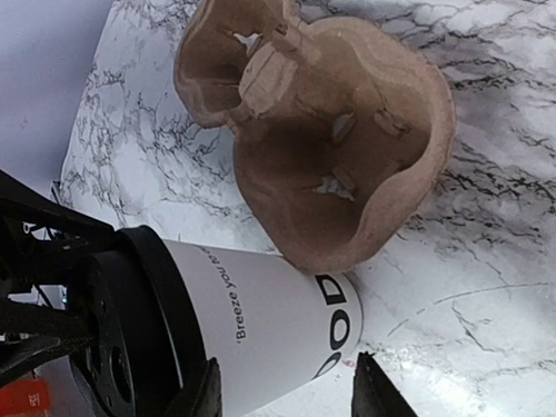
Query: Pixel (505, 112) — depth?
(A) 10.0 centimetres (B) 6.9 centimetres (C) 4.7 centimetres (D) 14.7 centimetres
Result: D
Query: Between pixel (365, 386) and pixel (105, 395), what's closest to the camera?
(A) pixel (365, 386) (B) pixel (105, 395)
Result: A
Query: At what distance from the camera does pixel (53, 171) appear?
(A) 118.5 centimetres (B) 223.0 centimetres (C) 419.7 centimetres (D) 63.0 centimetres
Result: D
Query: For the log: distance between pixel (505, 112) and pixel (333, 319)?
(A) 12.0 centimetres (B) 5.6 centimetres
Result: A
Query: At what distance from the camera does pixel (333, 319) appear?
(A) 10.8 centimetres (B) 16.3 centimetres
Result: B
